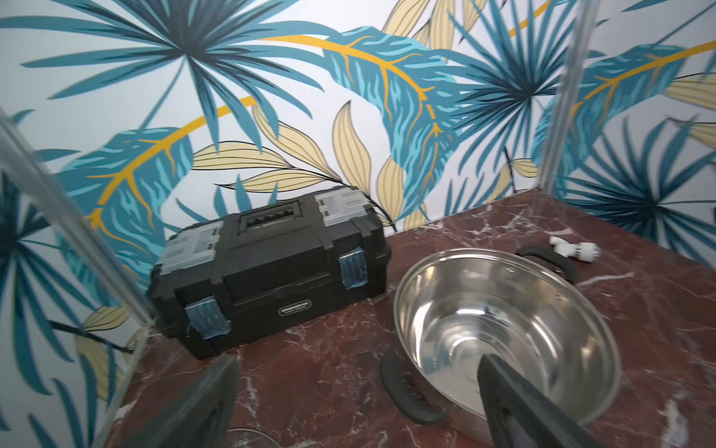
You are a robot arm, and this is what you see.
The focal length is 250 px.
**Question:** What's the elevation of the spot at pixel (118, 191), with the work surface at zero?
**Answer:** 26.2 cm.

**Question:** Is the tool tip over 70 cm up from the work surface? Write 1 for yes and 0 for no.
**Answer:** 0.

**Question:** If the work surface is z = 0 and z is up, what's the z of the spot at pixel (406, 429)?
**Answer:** 0.0 cm.

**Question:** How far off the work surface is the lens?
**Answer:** 41.9 cm.

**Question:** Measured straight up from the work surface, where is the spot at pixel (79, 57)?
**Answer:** 46.9 cm.

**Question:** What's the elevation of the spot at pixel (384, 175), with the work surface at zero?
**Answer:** 15.5 cm.

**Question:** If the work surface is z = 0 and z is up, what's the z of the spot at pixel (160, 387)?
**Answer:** 0.0 cm.

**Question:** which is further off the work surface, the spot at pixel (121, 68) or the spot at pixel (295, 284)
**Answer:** The spot at pixel (121, 68).

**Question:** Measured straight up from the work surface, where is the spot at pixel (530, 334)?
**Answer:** 1.9 cm.

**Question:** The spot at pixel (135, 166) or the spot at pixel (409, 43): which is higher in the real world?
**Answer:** The spot at pixel (409, 43).

